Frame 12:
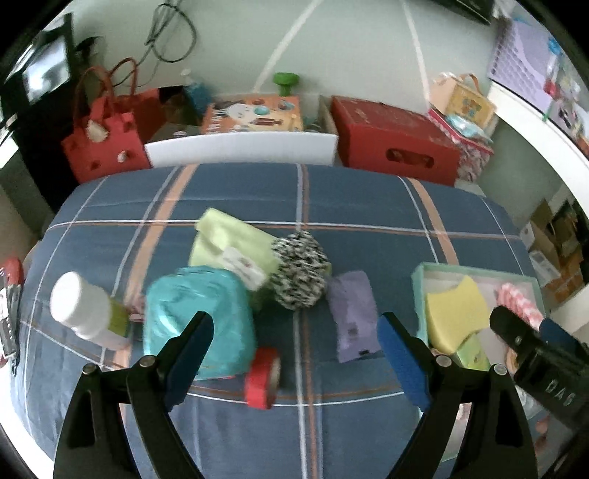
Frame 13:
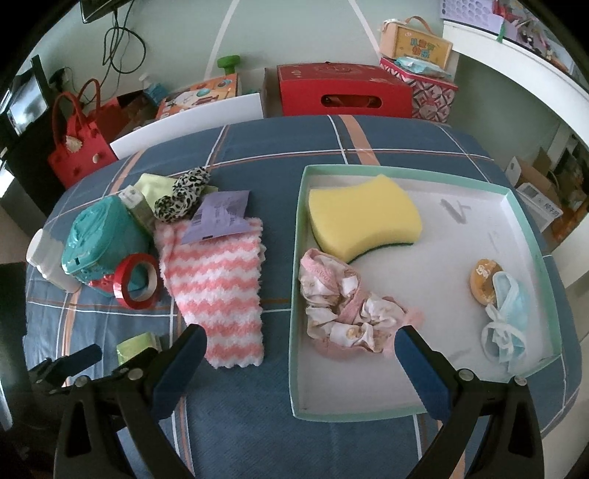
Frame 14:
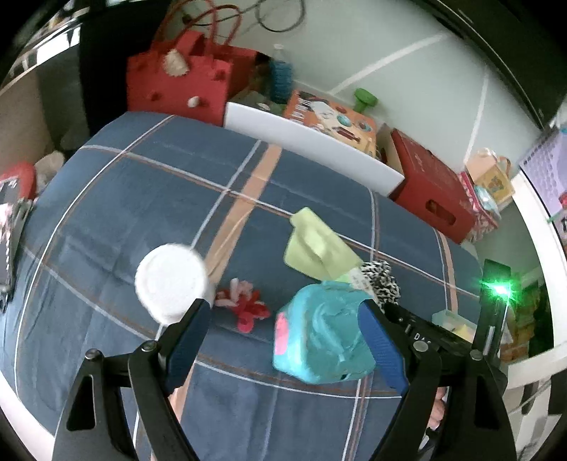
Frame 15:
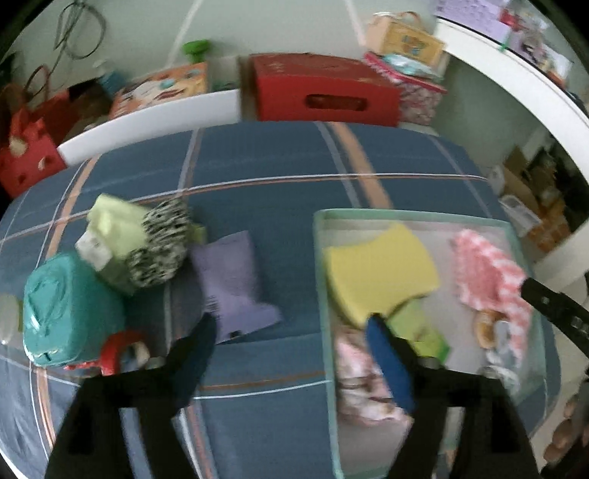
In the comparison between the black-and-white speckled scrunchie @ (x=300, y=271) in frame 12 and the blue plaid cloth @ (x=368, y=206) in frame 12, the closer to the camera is the black-and-white speckled scrunchie.
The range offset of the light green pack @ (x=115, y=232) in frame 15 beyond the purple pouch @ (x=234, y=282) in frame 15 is 0.036 meters.
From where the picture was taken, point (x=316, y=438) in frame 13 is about 0.132 meters away.
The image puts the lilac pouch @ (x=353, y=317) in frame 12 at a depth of 0.200 meters.
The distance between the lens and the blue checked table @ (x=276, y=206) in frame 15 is 0.247 meters.
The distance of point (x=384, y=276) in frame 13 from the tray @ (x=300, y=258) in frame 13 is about 0.077 meters.
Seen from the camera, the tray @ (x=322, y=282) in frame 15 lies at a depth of 0.175 meters.
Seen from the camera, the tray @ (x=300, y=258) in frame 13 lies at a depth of 0.184 meters.
